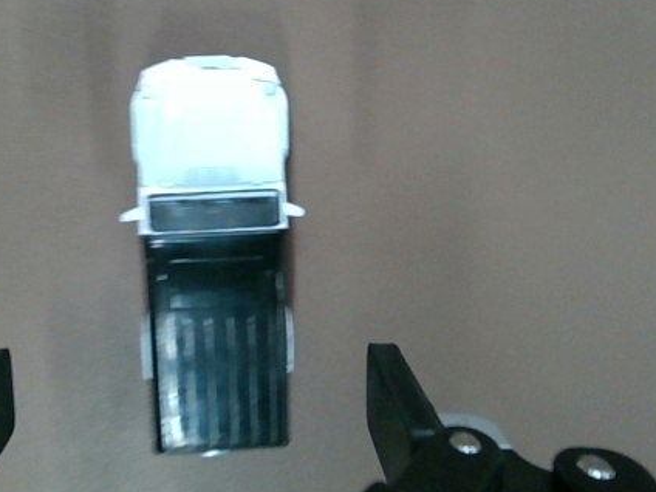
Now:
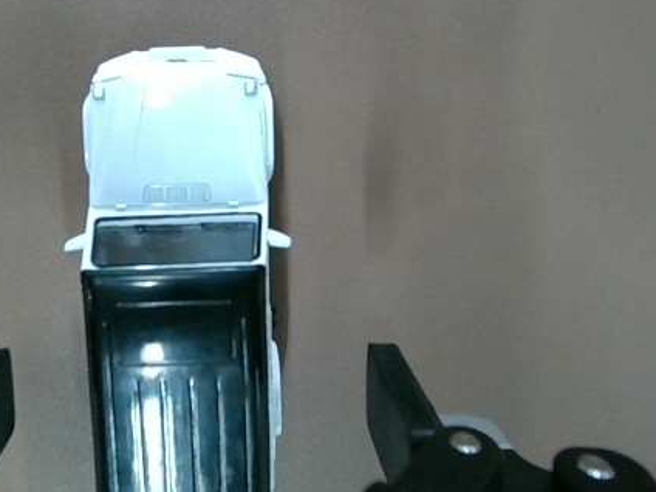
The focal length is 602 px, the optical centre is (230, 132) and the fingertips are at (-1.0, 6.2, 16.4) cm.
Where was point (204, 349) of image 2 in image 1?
[237, 295]
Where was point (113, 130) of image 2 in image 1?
[160, 124]
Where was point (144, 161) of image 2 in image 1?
[186, 149]
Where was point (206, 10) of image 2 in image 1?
[220, 17]
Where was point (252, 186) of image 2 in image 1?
[272, 168]
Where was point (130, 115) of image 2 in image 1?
[174, 112]
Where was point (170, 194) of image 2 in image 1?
[207, 175]
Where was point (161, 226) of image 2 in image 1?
[200, 201]
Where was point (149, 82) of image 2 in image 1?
[189, 86]
